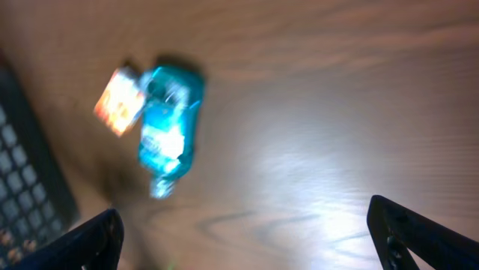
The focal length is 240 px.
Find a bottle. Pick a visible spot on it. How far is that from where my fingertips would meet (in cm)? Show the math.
Where the fingertips would meet: at (236, 223), depth ≈ 9.5 cm
Bottle: at (172, 85), depth ≈ 27.3 cm
Forward = object depth - fingertip depth = 27.3 - 9.5 = 17.8 cm
Right of the fingertips ≈ -7.3 cm
Down from the fingertips ≈ -8.9 cm
Total distance = √(forward² + right² + down²) = √(17.8² + (-7.3)² + (-8.9)²) = 21.2 cm
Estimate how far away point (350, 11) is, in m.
0.220
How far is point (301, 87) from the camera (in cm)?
25.8
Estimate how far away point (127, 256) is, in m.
0.492
